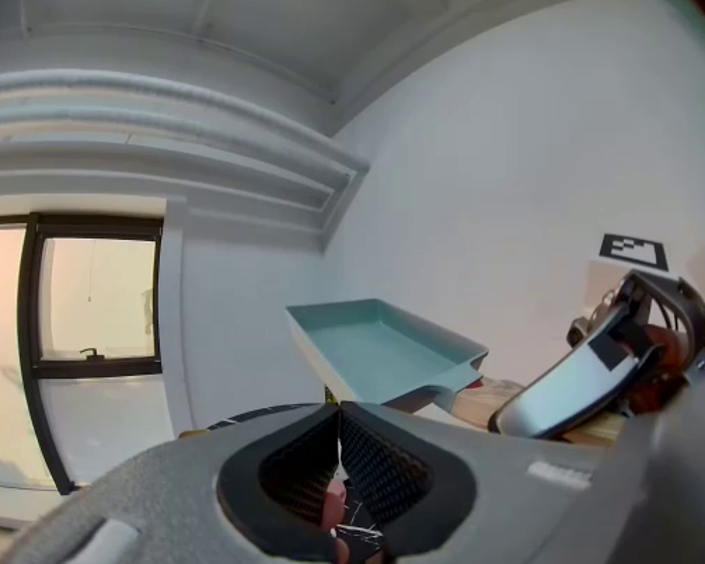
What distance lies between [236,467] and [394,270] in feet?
3.559

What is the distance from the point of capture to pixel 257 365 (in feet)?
3.654

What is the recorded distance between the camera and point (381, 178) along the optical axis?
118.8 cm

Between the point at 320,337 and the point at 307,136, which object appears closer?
the point at 320,337

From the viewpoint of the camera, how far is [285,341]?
1256 mm

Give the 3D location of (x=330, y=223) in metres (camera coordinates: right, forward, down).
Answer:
(-0.163, 1.529, -0.429)

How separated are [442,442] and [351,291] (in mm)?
1259

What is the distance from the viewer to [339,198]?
4.808 ft

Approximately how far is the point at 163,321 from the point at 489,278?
4.828 feet

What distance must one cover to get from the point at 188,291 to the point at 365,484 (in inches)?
48.24

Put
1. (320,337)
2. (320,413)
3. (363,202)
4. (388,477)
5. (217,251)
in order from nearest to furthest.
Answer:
(388,477), (320,413), (320,337), (217,251), (363,202)

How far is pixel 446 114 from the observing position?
2.925 feet

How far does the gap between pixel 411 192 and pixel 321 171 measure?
598 mm

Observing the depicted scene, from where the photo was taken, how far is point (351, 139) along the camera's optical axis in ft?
4.657

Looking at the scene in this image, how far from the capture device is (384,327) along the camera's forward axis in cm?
31.6

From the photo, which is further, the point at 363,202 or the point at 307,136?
the point at 363,202

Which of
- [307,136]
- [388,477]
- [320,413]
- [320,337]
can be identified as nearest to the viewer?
[388,477]

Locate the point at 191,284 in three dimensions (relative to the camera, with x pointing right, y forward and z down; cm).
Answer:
(-84.9, 95.4, -0.2)

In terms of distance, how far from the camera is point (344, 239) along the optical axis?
4.604ft

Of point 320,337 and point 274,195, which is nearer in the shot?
point 320,337

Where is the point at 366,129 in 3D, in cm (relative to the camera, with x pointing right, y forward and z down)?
(10.1, 131.0, -105.4)

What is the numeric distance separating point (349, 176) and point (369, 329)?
1370 millimetres

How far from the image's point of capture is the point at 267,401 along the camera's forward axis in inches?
43.31
